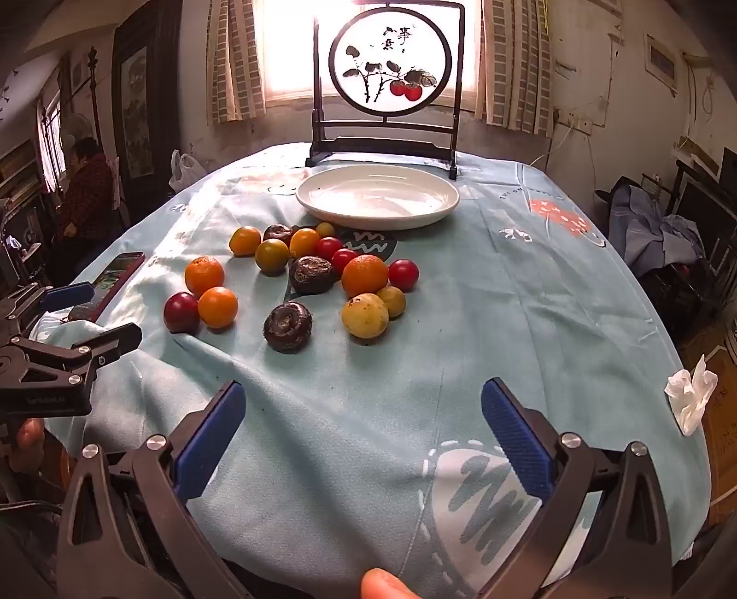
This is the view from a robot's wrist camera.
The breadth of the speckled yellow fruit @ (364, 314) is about 3.6 cm.
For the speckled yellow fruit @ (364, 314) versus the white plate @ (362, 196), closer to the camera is the speckled yellow fruit.
